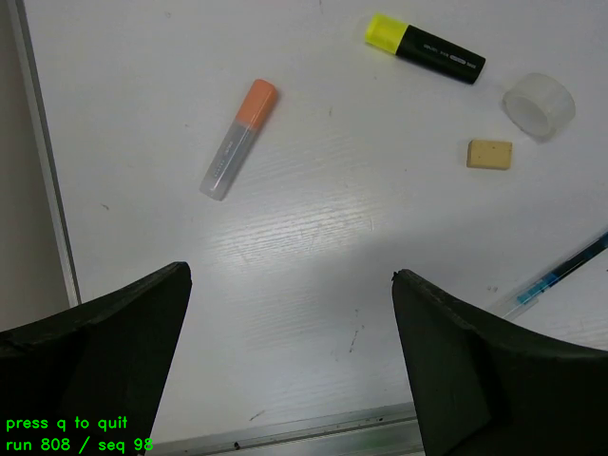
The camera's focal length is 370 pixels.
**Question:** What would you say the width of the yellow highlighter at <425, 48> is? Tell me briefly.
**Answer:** It's about 26 mm across.

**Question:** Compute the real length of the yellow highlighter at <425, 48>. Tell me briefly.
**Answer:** 103 mm.

